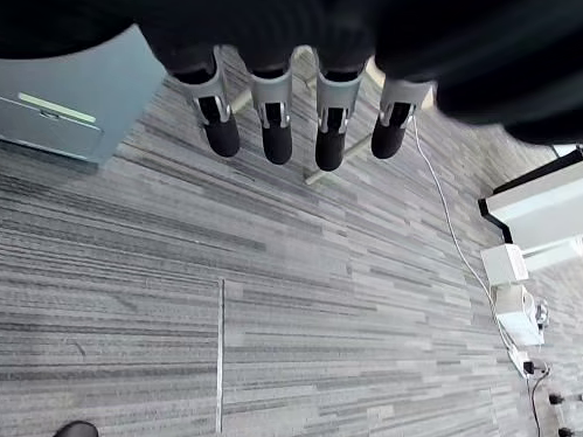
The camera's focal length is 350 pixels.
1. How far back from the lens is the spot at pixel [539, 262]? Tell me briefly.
86.8 inches, roughly.
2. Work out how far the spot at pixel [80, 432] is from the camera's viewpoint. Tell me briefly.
Approximately 20.1 inches.
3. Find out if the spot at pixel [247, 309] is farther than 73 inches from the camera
no
